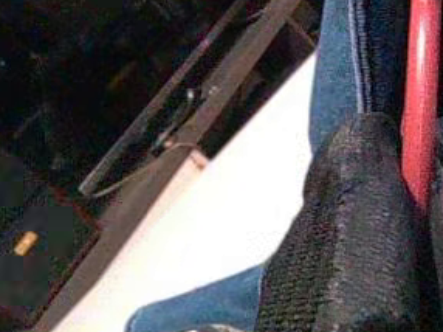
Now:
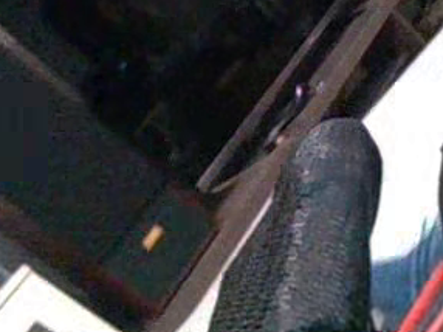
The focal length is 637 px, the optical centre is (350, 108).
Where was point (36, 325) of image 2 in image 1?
out of view
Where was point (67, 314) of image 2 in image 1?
out of view
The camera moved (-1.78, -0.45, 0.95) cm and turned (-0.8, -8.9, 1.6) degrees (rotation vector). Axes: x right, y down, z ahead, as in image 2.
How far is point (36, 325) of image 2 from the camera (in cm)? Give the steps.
Match in image 1: out of view, so can't triangulate
Estimated depth ≈ 107.2 cm
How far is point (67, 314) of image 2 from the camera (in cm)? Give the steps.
Match in image 1: out of view, so can't triangulate
Estimated depth ≈ 109.3 cm
